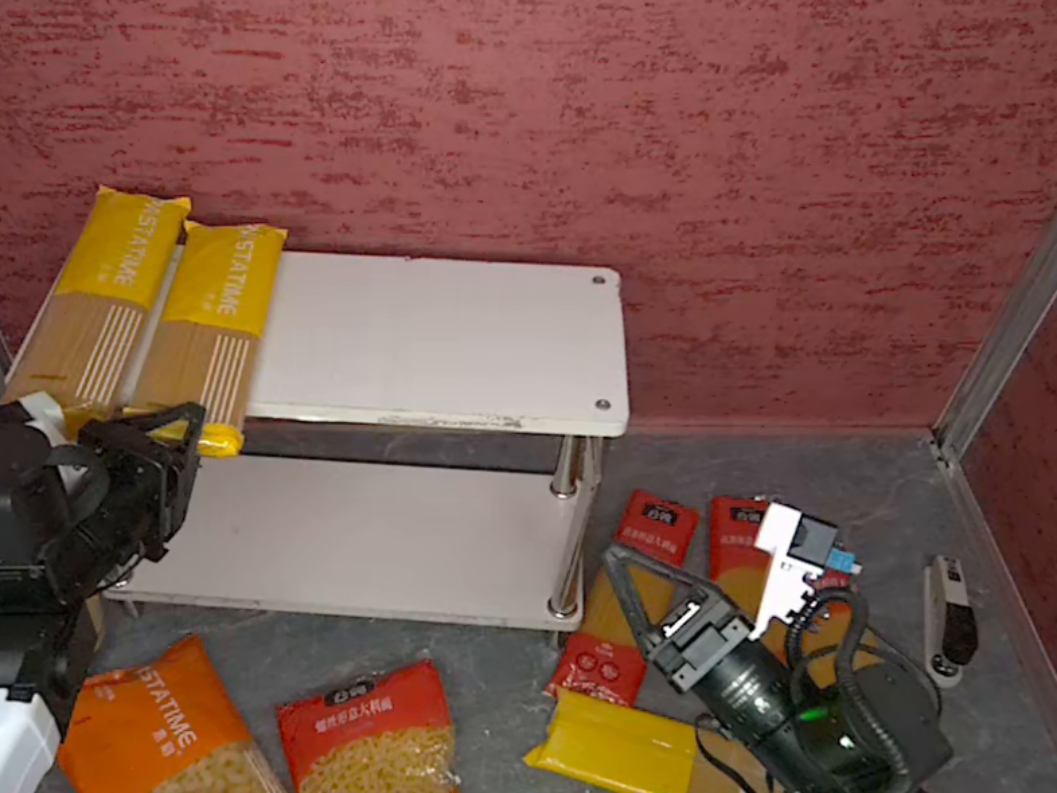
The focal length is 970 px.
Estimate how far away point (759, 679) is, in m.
0.626
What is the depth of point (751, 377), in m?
1.202
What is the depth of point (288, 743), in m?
0.937
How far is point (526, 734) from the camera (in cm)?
97.1
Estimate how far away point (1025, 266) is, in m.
1.073
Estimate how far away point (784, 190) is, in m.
1.002
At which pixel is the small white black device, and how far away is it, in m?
(950, 622), 1.024 m
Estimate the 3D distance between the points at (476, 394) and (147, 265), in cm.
32.3
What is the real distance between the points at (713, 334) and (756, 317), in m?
0.051
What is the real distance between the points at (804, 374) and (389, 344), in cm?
61.5
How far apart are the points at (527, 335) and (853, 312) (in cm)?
50.8
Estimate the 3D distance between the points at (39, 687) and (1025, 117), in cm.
101.7
